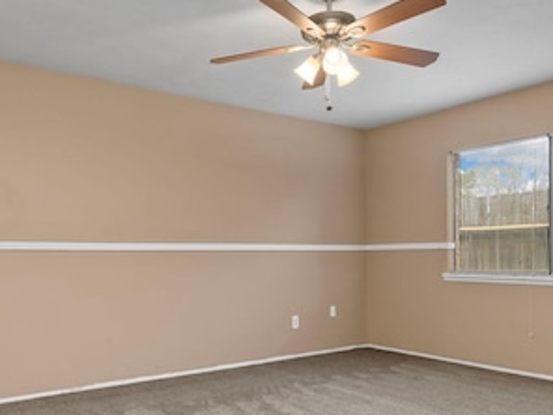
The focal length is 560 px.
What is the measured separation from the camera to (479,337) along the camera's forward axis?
502 centimetres

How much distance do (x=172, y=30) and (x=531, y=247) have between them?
3.39 m

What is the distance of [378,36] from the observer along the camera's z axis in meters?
3.70

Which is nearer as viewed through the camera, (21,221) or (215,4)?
(215,4)

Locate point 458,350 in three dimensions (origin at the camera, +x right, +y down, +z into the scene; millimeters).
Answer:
(1688, 1344, 5174)

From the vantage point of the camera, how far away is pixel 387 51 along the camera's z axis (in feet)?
10.0

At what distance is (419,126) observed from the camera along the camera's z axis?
5695mm

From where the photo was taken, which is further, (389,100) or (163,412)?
(389,100)

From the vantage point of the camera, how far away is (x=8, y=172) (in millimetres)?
3927

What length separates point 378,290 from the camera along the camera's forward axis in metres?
5.99

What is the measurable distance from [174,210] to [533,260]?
10.0ft

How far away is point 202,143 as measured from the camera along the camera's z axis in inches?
197

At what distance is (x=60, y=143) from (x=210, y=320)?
194 cm

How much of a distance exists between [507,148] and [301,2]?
108 inches

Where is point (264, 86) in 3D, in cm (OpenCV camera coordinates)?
(-11, -96, 465)

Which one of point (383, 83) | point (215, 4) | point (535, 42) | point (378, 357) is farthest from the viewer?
point (378, 357)

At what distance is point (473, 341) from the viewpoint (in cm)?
505

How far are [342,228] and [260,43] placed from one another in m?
2.74

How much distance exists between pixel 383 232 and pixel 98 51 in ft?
11.3

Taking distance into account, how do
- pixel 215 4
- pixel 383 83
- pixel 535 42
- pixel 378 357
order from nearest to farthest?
pixel 215 4
pixel 535 42
pixel 383 83
pixel 378 357

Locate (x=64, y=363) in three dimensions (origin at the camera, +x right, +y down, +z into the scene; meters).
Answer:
(-1.60, 1.18, 4.04)

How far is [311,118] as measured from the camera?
5753 mm
